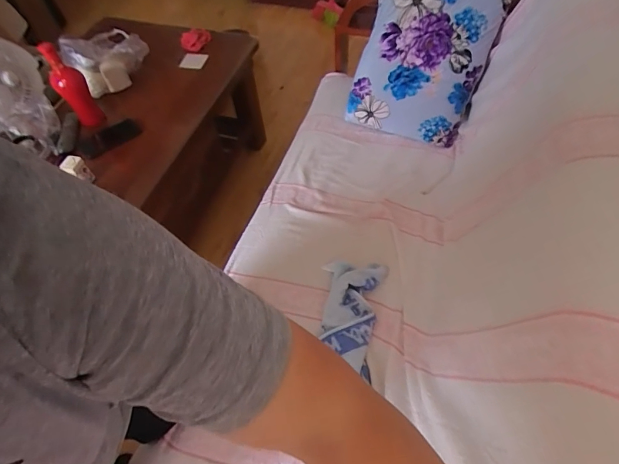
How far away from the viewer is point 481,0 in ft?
3.427

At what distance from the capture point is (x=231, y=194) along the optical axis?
5.451 feet

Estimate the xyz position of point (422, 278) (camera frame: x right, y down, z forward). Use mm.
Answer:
(282, 115, 933)

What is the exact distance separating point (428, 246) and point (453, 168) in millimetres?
275

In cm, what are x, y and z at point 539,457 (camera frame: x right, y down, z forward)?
(23.0, 22.5, 37.4)

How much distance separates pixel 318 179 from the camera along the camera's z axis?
110.2 cm

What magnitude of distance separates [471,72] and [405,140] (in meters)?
0.262

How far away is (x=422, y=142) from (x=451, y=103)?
5.34 inches

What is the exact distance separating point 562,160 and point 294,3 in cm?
232.7

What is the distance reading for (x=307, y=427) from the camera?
0.224m

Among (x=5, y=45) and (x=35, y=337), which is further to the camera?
(x=5, y=45)

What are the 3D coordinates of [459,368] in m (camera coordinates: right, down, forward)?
(0.241, 0.218, 0.600)

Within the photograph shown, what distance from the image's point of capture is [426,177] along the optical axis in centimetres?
109.3

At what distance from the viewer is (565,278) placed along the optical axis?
557mm

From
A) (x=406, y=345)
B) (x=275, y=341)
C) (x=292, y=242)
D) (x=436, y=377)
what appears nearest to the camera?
(x=275, y=341)

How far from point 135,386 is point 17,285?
0.239ft

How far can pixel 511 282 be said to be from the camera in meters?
0.656

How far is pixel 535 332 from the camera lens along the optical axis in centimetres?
44.2

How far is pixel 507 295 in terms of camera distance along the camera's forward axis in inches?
25.81

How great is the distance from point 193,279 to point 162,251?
22 mm

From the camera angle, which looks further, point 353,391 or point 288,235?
point 288,235

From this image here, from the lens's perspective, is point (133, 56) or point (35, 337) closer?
point (35, 337)

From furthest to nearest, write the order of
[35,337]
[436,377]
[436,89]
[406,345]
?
[436,89] > [406,345] > [436,377] > [35,337]
